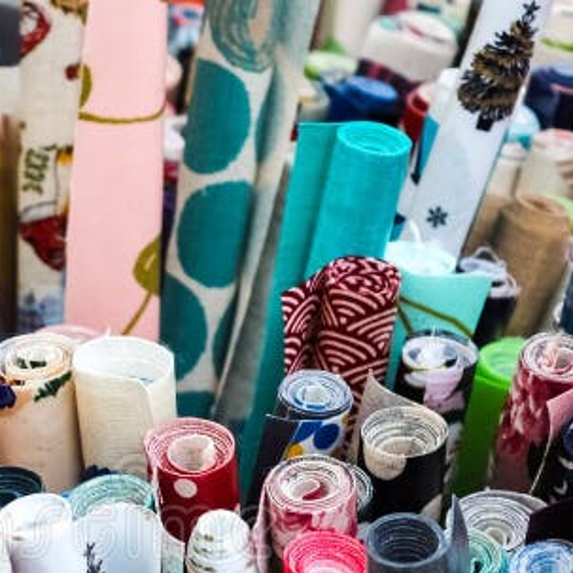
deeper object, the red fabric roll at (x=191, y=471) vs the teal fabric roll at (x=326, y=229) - the teal fabric roll
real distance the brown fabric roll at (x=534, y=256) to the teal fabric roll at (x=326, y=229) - 20 centimeters
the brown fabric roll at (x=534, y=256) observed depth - 139 centimeters
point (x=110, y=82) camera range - 129 centimeters
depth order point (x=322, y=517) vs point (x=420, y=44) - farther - point (x=420, y=44)
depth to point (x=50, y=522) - 102 centimeters
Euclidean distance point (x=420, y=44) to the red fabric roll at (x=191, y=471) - 72 centimeters
